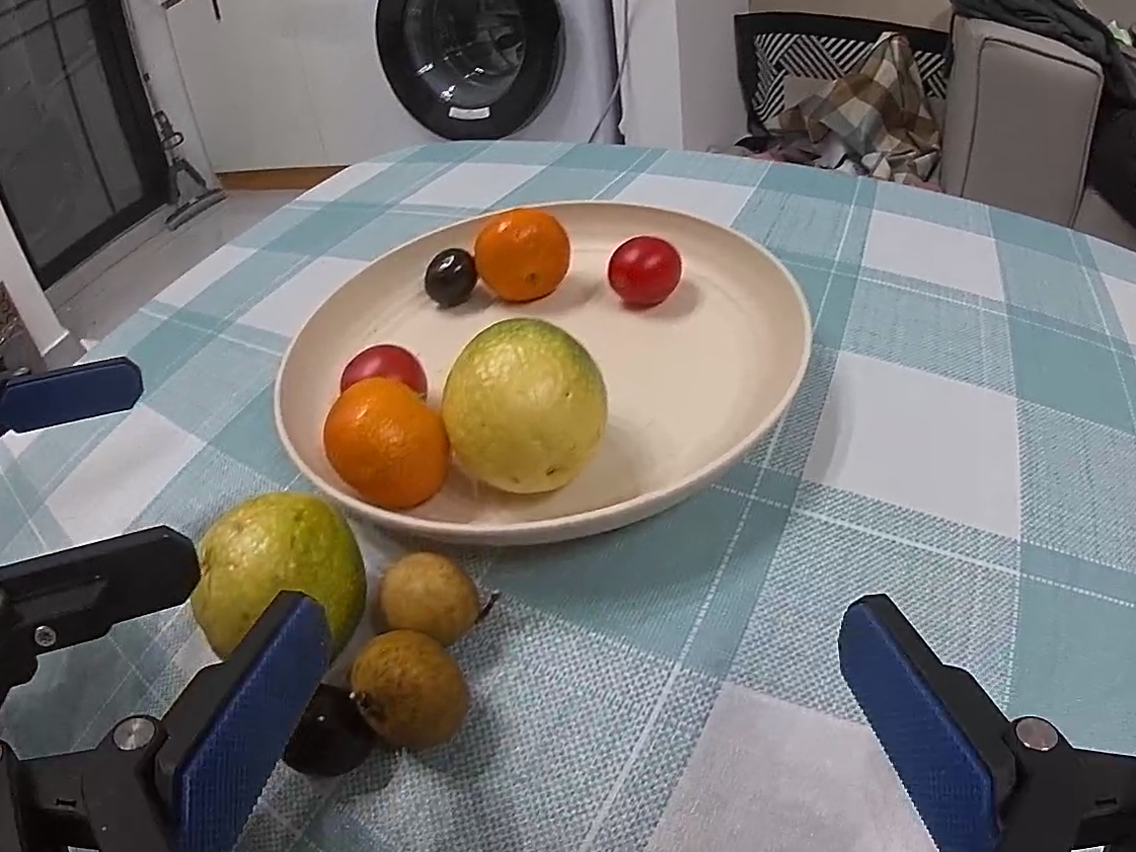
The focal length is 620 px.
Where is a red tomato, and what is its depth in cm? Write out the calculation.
Pixel: (642, 270)
Edges: (617, 292), (674, 247)
Size in pixels = sqrt((674 - 617)^2 + (292 - 247)^2) = 73 px
Real size ≈ 3.0 cm
Distance = focal length * real size / size in pixels = 620 * 3.0 / 73 = 25.5 cm
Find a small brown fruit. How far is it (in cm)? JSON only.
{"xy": [411, 696], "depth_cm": 12.5}
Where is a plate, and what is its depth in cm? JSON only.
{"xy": [698, 372], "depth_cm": 22.5}
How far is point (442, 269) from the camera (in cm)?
26.4
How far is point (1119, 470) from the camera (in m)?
0.169
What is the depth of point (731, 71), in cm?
127.7
